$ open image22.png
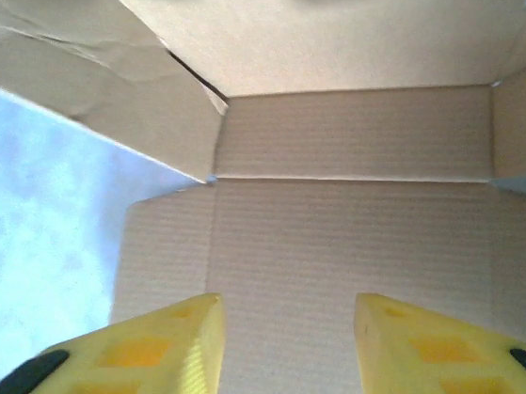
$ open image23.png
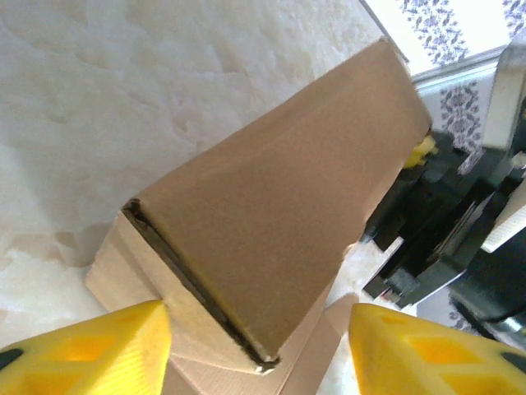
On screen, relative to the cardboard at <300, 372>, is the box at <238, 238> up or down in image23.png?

up

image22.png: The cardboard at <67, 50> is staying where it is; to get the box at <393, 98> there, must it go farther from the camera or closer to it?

closer

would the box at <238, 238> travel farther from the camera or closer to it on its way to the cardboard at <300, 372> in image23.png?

farther

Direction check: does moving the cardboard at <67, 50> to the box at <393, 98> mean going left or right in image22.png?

right

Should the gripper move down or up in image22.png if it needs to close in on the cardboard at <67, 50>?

up

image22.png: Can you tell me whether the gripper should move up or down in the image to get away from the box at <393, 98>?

down

